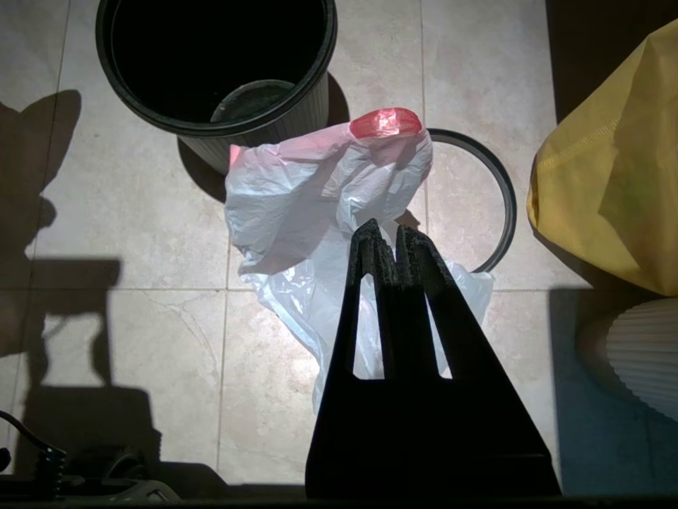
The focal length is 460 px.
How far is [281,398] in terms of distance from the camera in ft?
2.23

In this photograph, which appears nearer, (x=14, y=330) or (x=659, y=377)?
(x=659, y=377)

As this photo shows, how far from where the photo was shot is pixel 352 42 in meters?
0.77

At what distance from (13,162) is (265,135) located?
510mm

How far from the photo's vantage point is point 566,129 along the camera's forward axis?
615 mm

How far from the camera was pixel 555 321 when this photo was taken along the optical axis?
70.2cm

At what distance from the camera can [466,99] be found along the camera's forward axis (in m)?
0.75

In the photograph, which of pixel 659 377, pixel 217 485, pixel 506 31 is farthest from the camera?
pixel 506 31

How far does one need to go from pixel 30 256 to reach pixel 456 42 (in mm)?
772

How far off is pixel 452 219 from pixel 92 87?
0.63 meters

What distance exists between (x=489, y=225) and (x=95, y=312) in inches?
24.65

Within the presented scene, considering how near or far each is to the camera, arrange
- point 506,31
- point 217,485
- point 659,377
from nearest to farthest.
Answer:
point 659,377 → point 217,485 → point 506,31

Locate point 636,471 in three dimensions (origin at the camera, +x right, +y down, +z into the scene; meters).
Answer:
(0.439, 0.320, 0.646)

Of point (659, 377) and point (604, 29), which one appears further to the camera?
point (604, 29)

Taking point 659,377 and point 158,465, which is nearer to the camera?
point 659,377

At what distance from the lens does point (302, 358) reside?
687 mm

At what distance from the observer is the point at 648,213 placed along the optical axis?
55.1 cm

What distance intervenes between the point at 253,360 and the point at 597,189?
0.54 metres

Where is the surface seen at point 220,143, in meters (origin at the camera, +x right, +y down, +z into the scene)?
(-0.129, -0.121, 0.505)

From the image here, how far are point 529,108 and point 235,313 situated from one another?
1.912 feet

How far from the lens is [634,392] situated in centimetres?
56.9

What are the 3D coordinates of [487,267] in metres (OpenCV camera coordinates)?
(0.232, 0.021, 0.704)

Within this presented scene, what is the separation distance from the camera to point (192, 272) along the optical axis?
716 mm
